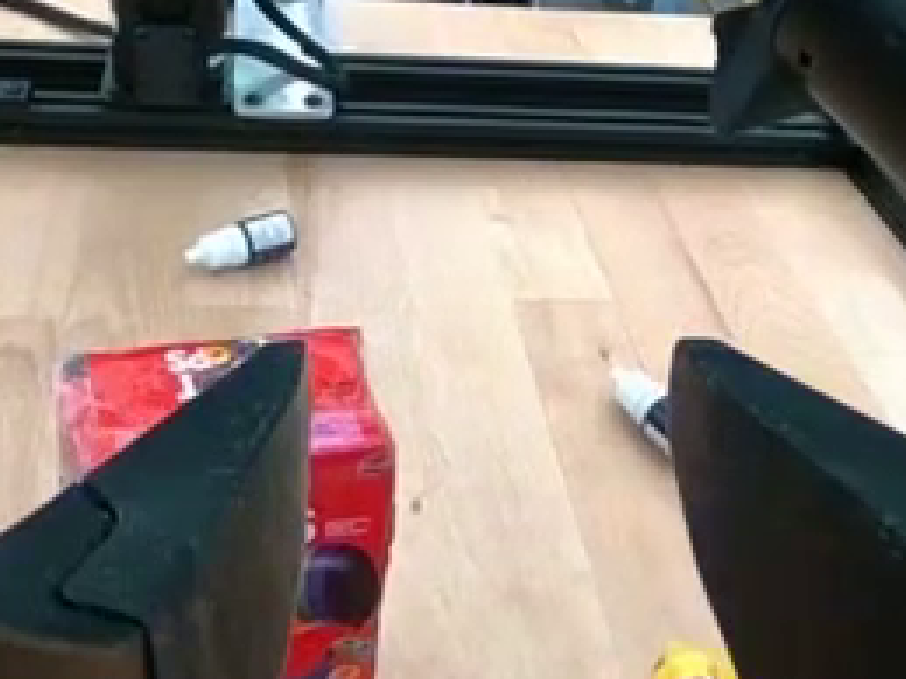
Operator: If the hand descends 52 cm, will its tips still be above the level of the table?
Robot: No.
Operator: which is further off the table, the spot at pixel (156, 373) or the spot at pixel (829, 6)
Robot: spot at pixel (829, 6)
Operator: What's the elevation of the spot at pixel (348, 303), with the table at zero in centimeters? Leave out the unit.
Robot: 0.0
